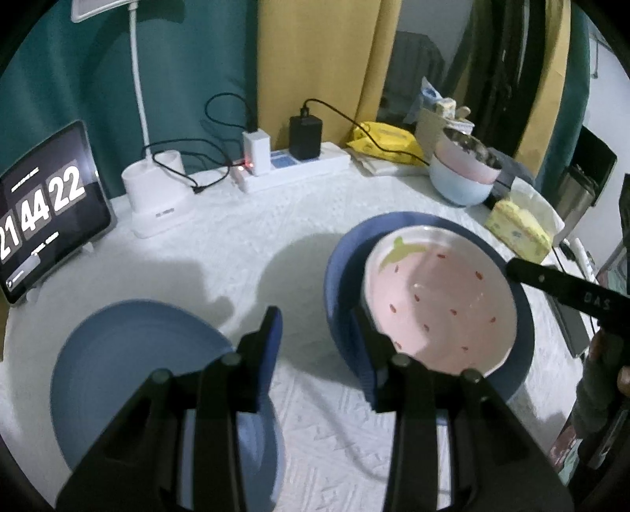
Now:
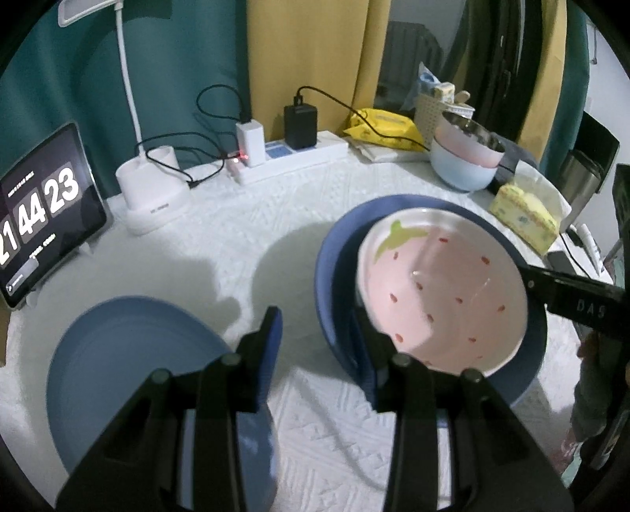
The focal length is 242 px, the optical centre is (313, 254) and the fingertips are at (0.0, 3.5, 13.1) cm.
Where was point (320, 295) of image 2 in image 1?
[329, 304]
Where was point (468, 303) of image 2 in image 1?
[462, 314]
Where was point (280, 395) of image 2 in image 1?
[284, 397]
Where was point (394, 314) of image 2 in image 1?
[393, 324]
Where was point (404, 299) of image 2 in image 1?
[402, 309]
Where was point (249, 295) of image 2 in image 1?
[255, 302]
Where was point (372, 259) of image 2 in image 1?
[376, 271]
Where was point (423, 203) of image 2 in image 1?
[423, 221]
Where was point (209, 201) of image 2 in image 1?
[215, 208]
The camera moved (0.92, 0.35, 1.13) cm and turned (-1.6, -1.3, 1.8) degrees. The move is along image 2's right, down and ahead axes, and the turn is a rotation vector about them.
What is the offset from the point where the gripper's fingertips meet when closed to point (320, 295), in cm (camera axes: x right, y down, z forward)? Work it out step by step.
Same point in image 1: (329, 304)
Lens distortion: small
Corrected for the turn = (329, 304) rotated by (1.6, 1.3, -1.8) degrees = (336, 296)
Disparity in x = 336 − 320 = 16 px
Pixels from centre = 336 − 313 = 23 px
Depth = (focal length × move right − pixels from centre × move ahead) / disparity = (242 × 0.92 − 23 × 1.13) / 16 = (222.64 − 25.99) / 16 = 196.65 / 16 = 12.3 cm
Right of the camera = (x − centre x) × depth / focal length = (320 − 313) × 12.3 / 242 = 0.4 cm
Down from the camera = (y − centre y) × depth / focal length = (295 − 254) × 12.3 / 242 = 2.1 cm
Offset = (right, down, depth) − fingertips = (0.4, 2.1, 12.3) − (0.0, 3.5, 13.1) = (0.4, -1.4, -0.8) cm
Between the fingers? maybe
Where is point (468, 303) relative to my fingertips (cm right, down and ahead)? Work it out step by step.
Same point in image 1: (462, 314)
Lens distortion: too large to triangulate
Estimated depth ≈ 15.5 cm
Right of the camera ≈ 11.9 cm
Down from the camera ≈ 3.7 cm
Offset = (right, down, depth) − fingertips = (11.9, 3.7, 15.5) − (0.0, 3.5, 13.1) = (11.9, 0.2, 2.4) cm
Between the fingers? no
